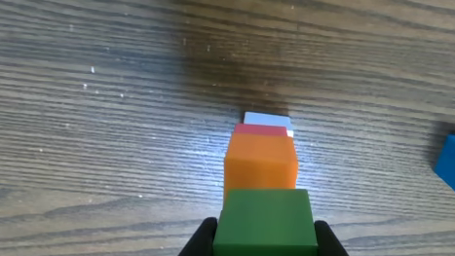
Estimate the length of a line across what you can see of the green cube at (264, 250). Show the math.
Physical span ≈ 2.6 cm
Edge pixels: (213, 250), (317, 250)
Span in pixels = 317 - 213 = 104 px
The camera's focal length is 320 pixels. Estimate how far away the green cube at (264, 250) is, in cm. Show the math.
Distance from the camera = focal length · physical span / span in pixels = 320 · 2.6 / 104 = 8.0 cm
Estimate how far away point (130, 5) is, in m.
0.164
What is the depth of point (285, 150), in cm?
12.9
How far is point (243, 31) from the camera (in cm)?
16.9
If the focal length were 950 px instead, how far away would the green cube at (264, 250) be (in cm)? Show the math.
Distance from the camera = focal length · physical span / span in pixels = 950 · 2.6 / 104 = 23.8 cm
